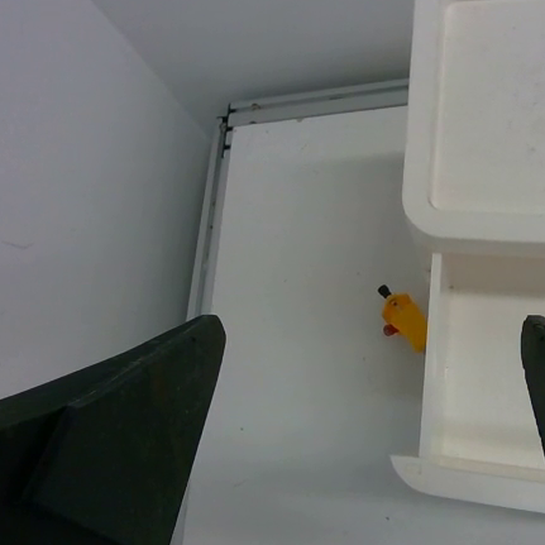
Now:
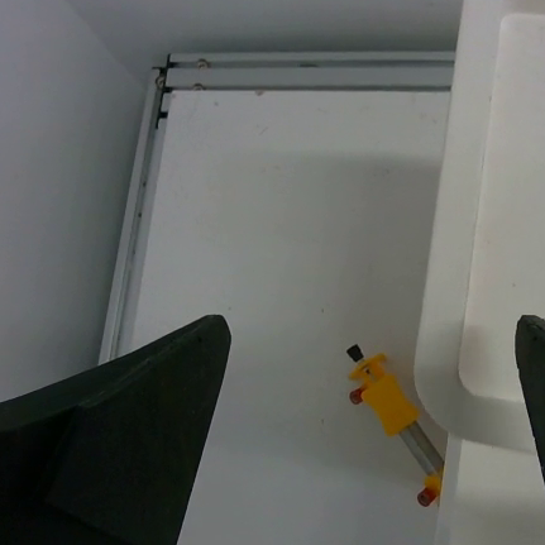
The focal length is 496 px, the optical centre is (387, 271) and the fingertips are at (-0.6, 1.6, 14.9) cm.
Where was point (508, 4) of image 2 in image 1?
out of view
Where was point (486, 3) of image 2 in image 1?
[430, 2]
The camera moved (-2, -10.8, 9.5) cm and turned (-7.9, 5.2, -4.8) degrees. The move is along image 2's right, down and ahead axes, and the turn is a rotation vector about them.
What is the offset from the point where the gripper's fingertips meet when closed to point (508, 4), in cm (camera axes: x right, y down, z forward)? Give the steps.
Match in image 1: out of view, so can't triangulate
Depth: about 20.0 cm
Right of the camera = (x - centre x) * depth / focal length = (508 - 387) * 20.0 / 496 = 4.9 cm
Down from the camera = (y - centre y) * depth / focal length = (4 - 271) * 20.0 / 496 = -10.8 cm
Offset = (right, down, depth) - fingertips = (4.9, -10.8, 20.0) - (-0.6, 1.6, 14.9) = (5.5, -12.4, 5.1) cm
If I closed now, would that point be between the fingertips? no
